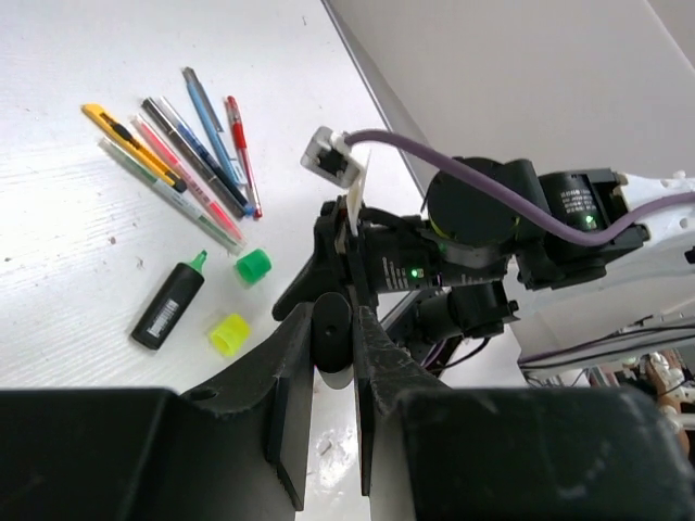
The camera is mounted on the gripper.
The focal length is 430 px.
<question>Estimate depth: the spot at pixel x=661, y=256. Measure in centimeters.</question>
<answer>~42.9 centimeters</answer>
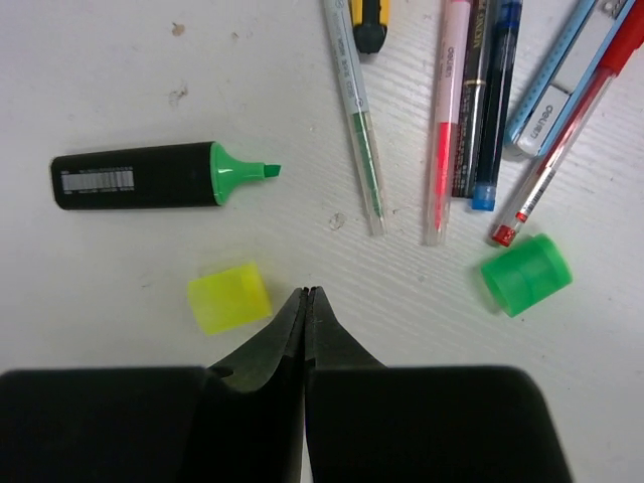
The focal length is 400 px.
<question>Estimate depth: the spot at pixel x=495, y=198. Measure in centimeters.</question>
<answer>~17.6 centimeters</answer>
